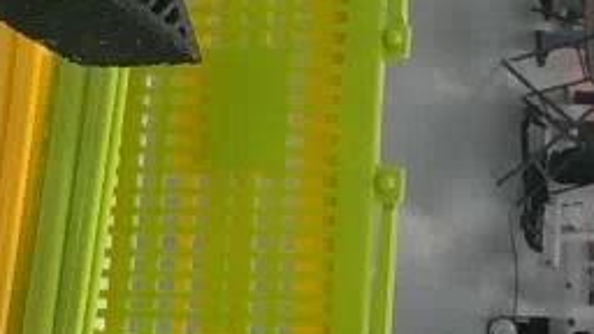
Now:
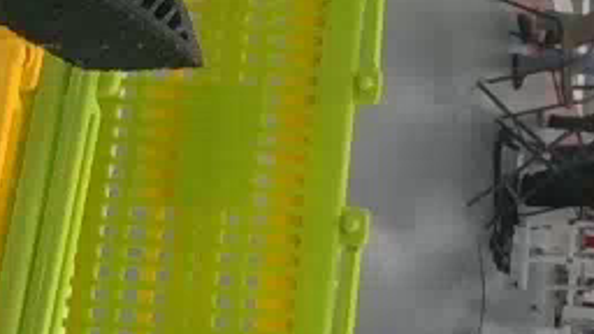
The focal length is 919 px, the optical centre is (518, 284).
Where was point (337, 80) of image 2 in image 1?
[365, 35]
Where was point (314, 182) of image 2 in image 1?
[347, 141]
